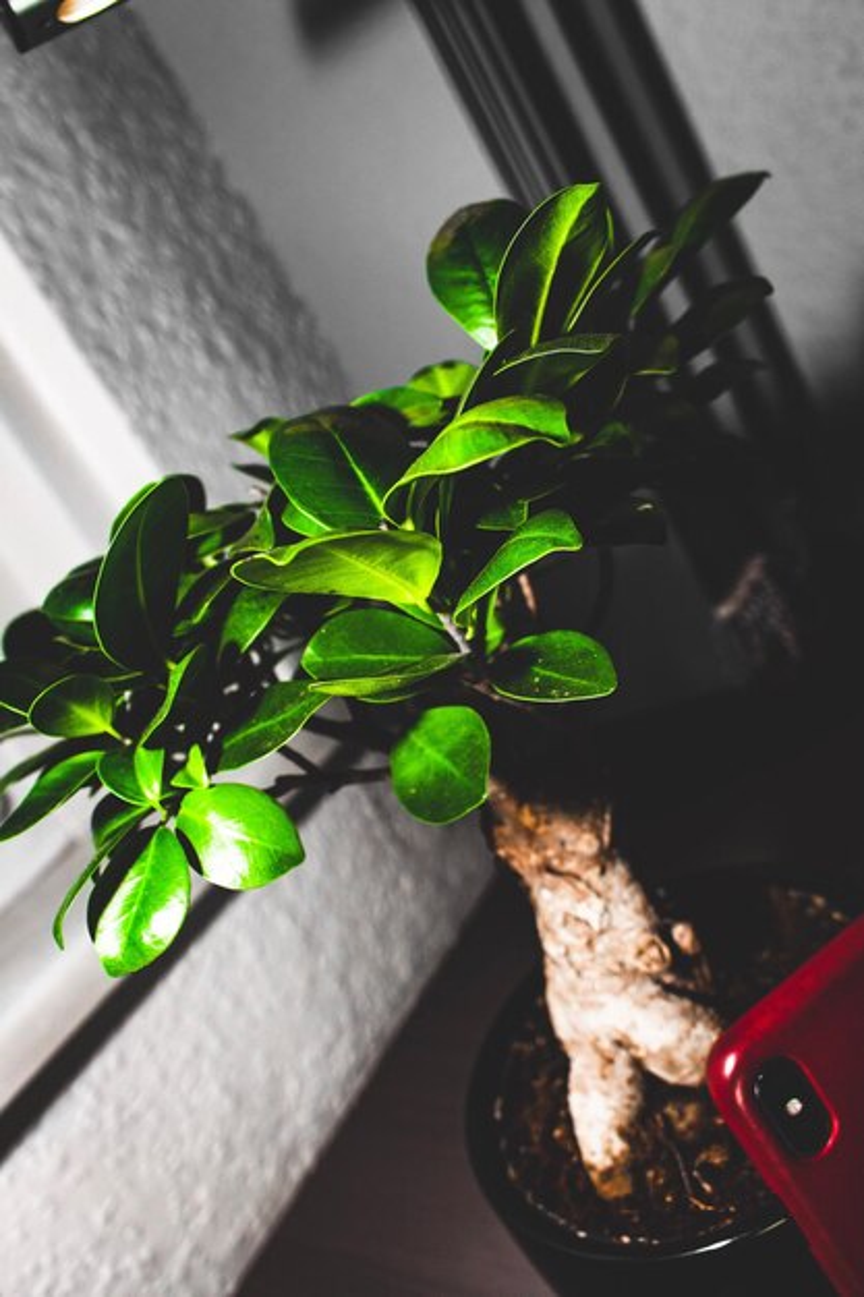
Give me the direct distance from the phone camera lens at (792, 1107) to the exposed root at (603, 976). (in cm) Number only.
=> 9.7
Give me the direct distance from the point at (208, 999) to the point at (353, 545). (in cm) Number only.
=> 32.4
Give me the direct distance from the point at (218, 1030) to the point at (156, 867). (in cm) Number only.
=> 26.5
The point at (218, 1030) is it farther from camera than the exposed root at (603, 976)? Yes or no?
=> Yes
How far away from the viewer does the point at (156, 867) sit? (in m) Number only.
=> 0.363
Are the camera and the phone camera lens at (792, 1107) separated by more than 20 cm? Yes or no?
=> Yes
